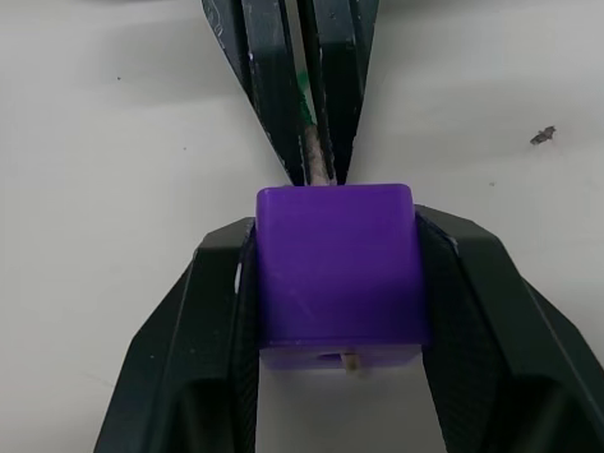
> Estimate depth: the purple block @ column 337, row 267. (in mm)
81 millimetres
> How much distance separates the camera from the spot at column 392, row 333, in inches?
3.1 inches
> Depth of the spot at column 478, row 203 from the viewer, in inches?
4.4 inches
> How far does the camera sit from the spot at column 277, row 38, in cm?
9.1 centimetres
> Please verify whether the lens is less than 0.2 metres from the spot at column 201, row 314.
yes
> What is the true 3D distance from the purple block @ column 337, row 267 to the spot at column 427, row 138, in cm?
5.0 centimetres
